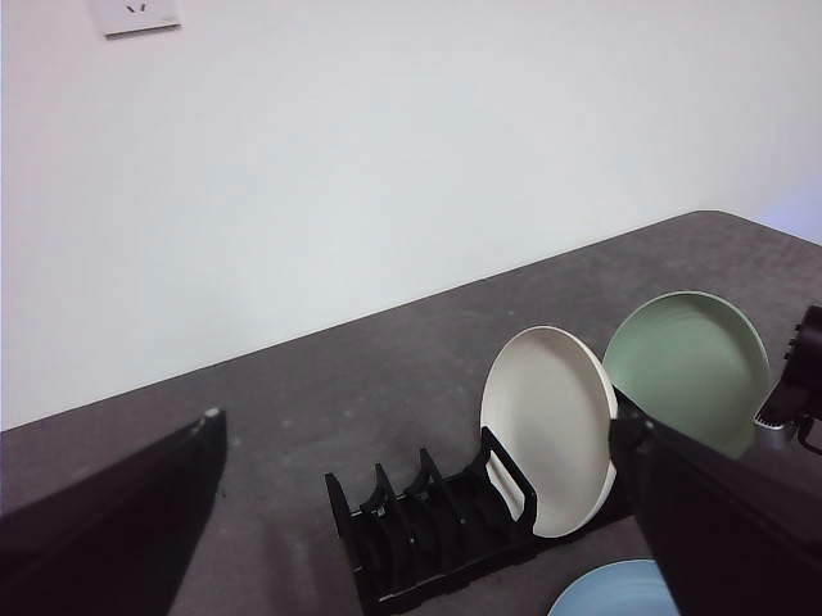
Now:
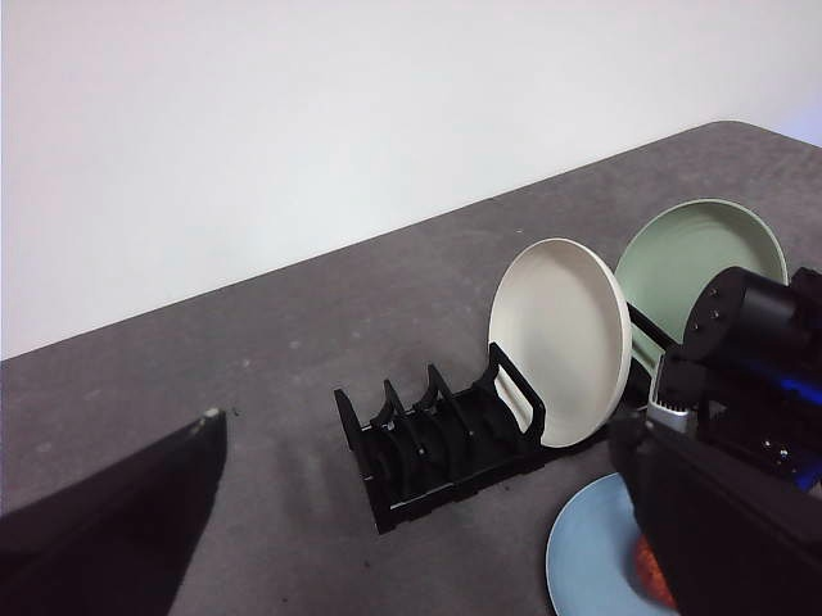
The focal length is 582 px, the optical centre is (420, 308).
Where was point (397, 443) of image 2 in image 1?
[387, 530]
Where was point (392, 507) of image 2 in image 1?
[381, 599]
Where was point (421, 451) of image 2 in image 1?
[412, 539]
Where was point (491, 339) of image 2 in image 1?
[483, 422]
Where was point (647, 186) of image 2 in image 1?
[634, 272]
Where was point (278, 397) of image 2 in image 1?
[267, 478]
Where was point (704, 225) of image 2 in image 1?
[687, 315]
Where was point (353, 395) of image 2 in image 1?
[344, 478]
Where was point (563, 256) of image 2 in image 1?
[552, 343]
